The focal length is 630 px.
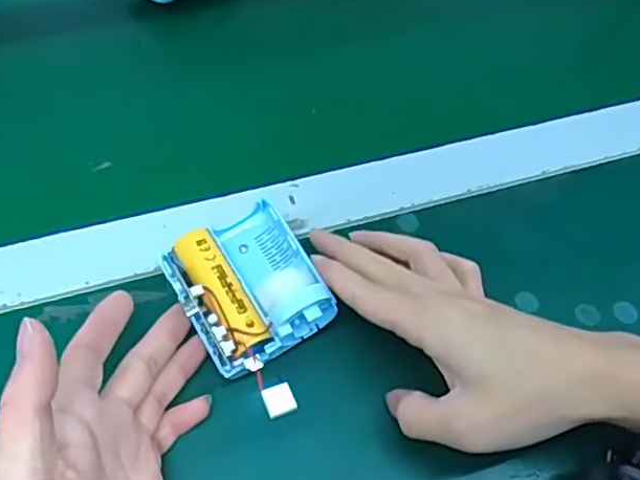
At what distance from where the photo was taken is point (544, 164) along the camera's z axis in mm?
418

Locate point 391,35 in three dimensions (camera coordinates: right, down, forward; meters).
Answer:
(0.150, -0.433, 1.326)

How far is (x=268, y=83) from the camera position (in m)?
1.402

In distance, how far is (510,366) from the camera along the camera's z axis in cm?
26.9

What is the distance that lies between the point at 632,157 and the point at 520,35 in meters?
0.896

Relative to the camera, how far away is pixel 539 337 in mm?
275

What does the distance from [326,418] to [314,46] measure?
1.165 metres

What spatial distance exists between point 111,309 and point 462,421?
171 millimetres

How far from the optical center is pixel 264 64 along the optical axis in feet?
4.548

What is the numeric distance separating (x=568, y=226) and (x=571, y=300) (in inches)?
2.08

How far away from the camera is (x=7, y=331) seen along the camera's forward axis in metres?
0.336

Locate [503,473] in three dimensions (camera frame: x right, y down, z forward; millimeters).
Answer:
(91, 116, 313)

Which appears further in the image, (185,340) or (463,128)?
(463,128)

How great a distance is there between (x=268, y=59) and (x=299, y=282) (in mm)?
1142

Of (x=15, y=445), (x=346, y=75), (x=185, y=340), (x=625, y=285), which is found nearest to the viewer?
(x=15, y=445)

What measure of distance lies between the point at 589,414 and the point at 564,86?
113.0cm

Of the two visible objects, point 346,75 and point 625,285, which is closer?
point 625,285

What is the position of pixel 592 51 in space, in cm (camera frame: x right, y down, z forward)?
(51.6, -35.6, 119.5)

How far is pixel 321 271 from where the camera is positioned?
12.97 inches

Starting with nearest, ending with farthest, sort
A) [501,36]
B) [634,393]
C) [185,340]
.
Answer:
[634,393] → [185,340] → [501,36]

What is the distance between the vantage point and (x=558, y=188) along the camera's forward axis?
40.9 cm

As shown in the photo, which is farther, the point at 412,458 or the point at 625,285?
the point at 625,285

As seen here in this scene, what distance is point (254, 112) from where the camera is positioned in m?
1.432
